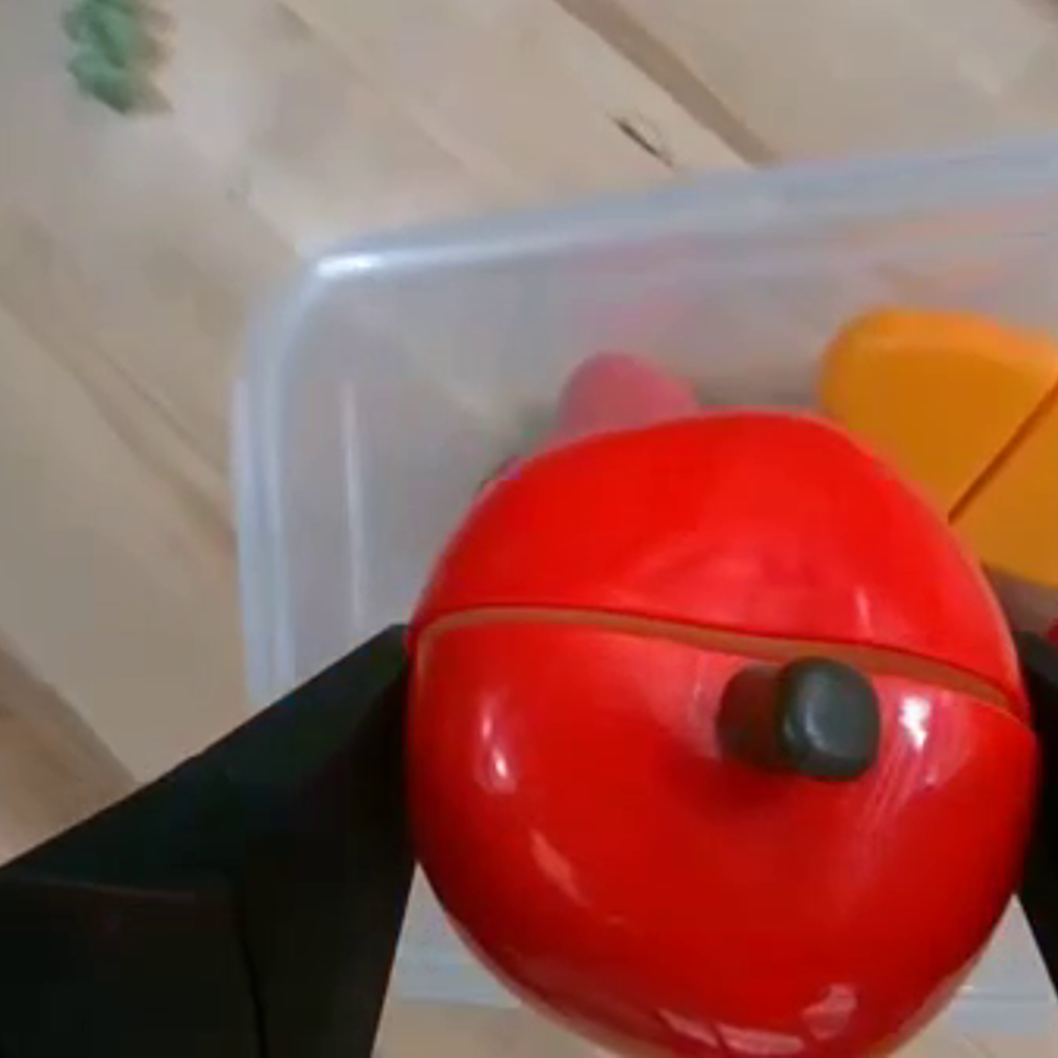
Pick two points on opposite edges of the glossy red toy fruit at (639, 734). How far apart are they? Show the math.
Real size ≈ 4.9 cm
Endpoints: (409, 734), (1028, 734)
Size in pixels = 1028 − 409 = 619 px
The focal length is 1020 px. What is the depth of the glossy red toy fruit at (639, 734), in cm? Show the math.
Depth = focal length × real size ÷ size in pixels = 1020 × 4.9 ÷ 619 = 8.1 cm
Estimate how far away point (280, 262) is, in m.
0.260
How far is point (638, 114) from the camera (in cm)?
23.9
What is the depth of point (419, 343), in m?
0.252
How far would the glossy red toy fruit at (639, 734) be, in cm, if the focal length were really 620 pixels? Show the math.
Depth = focal length × real size ÷ size in pixels = 620 × 4.9 ÷ 619 = 4.9 cm
